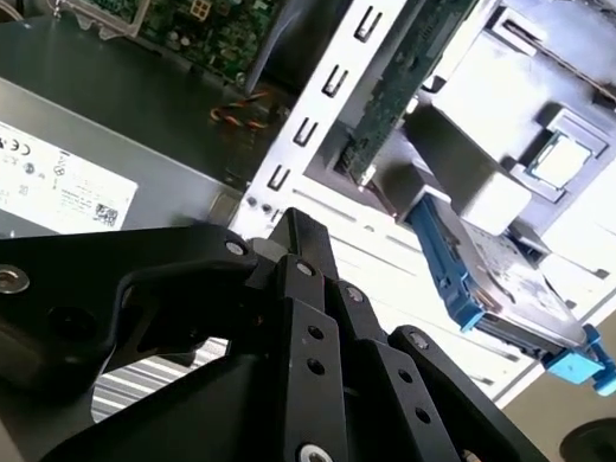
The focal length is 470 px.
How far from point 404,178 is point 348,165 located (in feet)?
0.224

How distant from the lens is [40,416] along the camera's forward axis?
0.061 metres

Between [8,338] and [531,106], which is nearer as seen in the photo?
[8,338]

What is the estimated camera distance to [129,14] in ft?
0.993

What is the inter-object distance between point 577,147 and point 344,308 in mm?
321

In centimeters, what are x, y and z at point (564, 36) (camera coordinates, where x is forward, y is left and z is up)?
(33.0, -17.3, 13.2)

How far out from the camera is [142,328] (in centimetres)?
9.2

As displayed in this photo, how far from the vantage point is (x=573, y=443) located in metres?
1.931

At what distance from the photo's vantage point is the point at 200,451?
0.062 metres

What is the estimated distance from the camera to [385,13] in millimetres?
167

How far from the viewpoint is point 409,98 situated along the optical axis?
0.891ft

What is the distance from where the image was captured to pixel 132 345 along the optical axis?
89mm

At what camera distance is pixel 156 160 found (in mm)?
204

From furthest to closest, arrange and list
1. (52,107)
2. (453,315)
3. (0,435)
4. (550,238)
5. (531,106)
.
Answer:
1. (550,238)
2. (531,106)
3. (453,315)
4. (52,107)
5. (0,435)

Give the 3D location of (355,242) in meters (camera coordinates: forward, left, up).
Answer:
(0.413, -0.042, -0.010)

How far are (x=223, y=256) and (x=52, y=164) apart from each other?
0.139 metres

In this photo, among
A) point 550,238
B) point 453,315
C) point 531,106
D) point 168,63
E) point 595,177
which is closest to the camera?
point 453,315

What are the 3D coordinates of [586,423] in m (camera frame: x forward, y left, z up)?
(1.863, -1.098, -0.759)

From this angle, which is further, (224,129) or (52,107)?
(224,129)

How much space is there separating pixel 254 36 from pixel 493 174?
0.175 meters

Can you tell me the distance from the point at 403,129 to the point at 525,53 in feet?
0.300

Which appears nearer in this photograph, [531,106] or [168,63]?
[168,63]

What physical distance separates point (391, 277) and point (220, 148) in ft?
0.793
